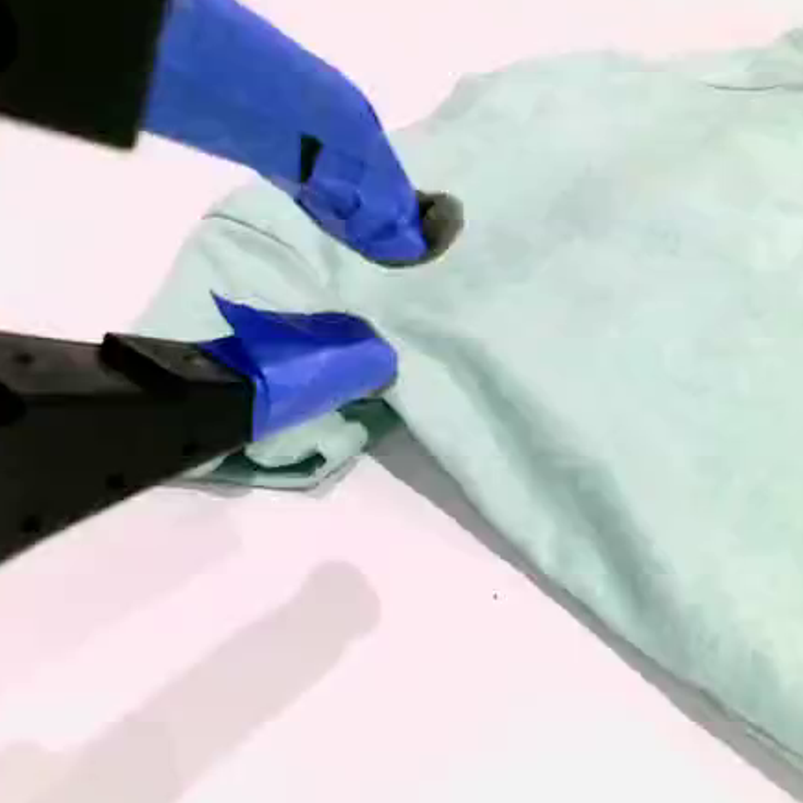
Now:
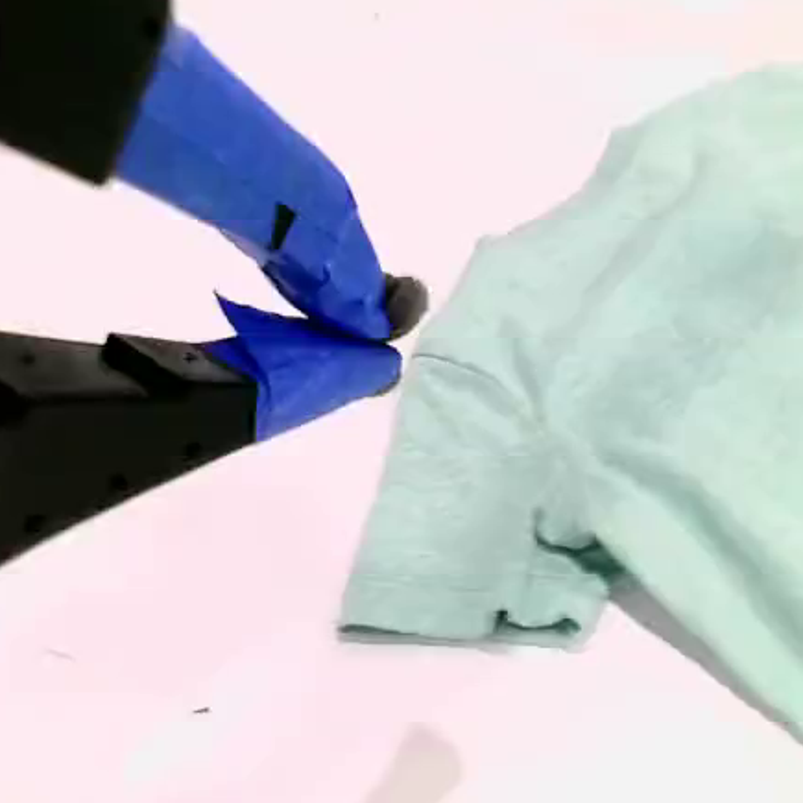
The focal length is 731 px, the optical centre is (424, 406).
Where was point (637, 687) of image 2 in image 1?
[378, 527]
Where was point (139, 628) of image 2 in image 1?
out of view
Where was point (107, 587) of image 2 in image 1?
out of view
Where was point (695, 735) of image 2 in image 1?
[429, 573]
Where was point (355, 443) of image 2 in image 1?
[129, 292]
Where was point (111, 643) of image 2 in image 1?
out of view
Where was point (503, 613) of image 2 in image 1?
[247, 453]
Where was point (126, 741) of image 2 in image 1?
out of view
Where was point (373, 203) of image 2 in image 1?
hidden
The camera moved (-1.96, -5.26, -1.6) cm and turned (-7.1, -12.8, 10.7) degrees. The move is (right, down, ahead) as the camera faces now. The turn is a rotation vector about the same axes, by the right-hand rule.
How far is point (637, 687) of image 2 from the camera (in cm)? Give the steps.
In image 1: (378, 527)
Lens distortion: small
Without the rotation = (378, 527) rotated by (7.1, 12.8, -10.7) degrees = (556, 428)
Disparity in y = 428 - 687 = -259 px
Pixels from centre = 428 - 406 = 22 px
Depth = (focal length * move down - pixels from centre * move ahead) / disparity = (731 * (-5.26) - 22 * (-1.6)) / (-259) = (-3845.06 - (-35.2)) / (-259) = -3809.86 / (-259) = 14.7 cm
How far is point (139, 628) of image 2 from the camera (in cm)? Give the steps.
In image 1: out of view, so can't triangulate
Depth: about 20.2 cm
